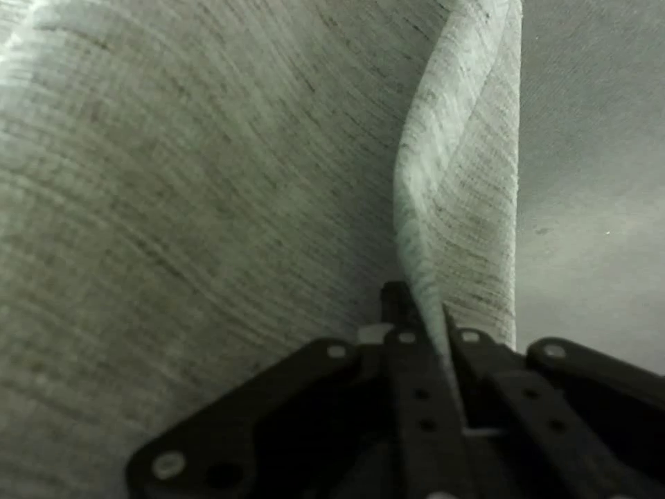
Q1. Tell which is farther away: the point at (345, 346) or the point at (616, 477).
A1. The point at (345, 346) is further.

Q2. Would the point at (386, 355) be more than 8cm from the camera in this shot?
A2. Yes

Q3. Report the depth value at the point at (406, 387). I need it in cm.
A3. Close to 10.0cm.

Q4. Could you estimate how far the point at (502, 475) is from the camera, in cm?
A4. Roughly 8.7cm from the viewpoint.

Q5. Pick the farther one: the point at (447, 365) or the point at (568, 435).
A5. It's the point at (447, 365).

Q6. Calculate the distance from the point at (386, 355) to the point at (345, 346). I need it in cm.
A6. Around 1.0cm.

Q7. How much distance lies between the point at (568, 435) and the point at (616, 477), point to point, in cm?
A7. It comes to 1.2cm.

